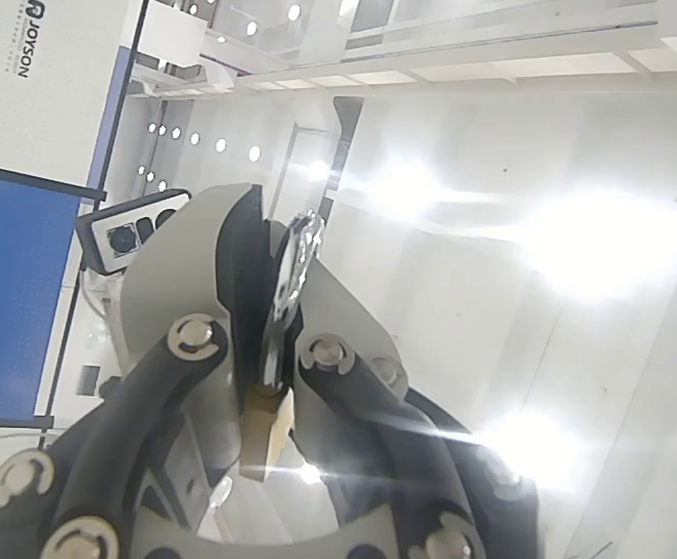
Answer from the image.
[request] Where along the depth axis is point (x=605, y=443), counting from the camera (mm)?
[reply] ~3992 millimeters.
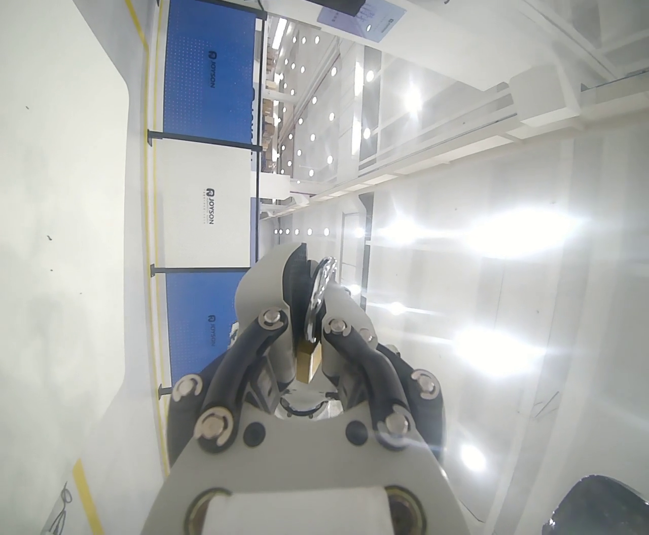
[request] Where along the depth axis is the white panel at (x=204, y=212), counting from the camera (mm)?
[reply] ~2725 millimeters.
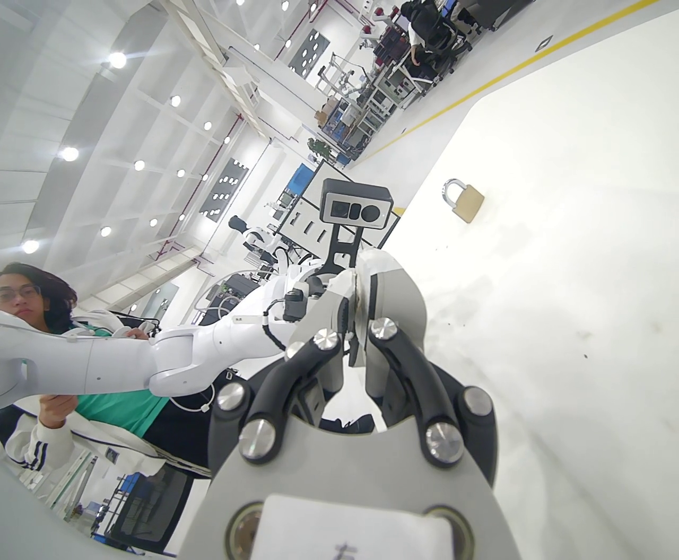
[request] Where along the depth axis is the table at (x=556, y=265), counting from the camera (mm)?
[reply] ~227 millimeters.
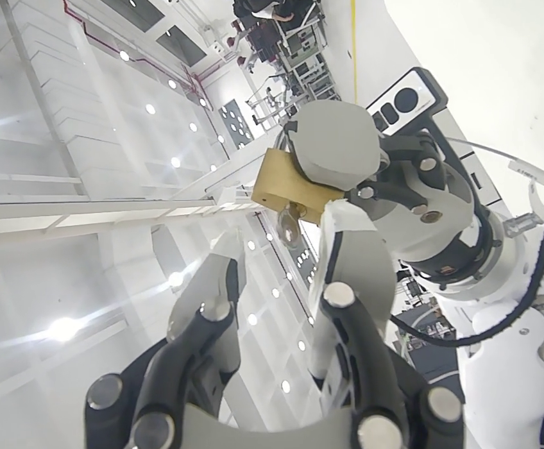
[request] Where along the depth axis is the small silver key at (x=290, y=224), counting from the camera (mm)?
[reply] ~152 millimeters.
